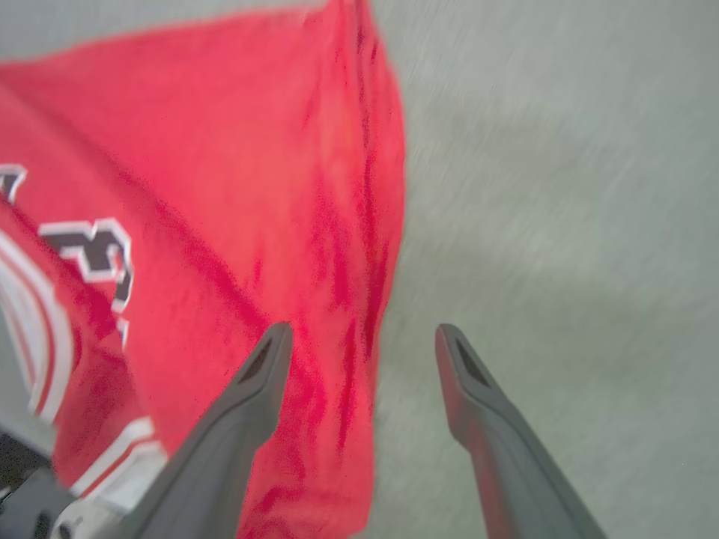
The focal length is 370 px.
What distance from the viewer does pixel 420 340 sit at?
189 millimetres

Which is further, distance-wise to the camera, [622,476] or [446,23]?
[446,23]

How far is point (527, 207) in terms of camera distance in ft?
0.65

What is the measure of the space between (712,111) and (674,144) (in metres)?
0.03

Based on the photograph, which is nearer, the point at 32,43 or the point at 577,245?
the point at 577,245

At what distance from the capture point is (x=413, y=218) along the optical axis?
203mm

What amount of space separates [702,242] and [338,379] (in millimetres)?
201

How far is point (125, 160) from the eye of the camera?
216 millimetres

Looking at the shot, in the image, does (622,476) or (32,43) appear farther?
(32,43)

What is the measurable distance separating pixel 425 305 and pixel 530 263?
0.06 meters

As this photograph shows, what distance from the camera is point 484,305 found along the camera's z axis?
0.624 feet

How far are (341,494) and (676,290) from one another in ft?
0.66

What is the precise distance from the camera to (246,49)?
0.725 ft

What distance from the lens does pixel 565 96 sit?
21.1 cm

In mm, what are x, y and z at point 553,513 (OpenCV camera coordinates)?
(32, 39, 56)

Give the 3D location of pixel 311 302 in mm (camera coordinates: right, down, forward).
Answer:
(-25, 17, 191)

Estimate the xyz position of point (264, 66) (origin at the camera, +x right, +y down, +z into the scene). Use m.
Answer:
(-0.054, -0.115, 0.218)

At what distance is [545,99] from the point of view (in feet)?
0.69

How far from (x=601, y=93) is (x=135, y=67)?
0.887 feet

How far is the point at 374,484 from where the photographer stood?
0.18 m

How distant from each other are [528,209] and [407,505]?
16.6 centimetres
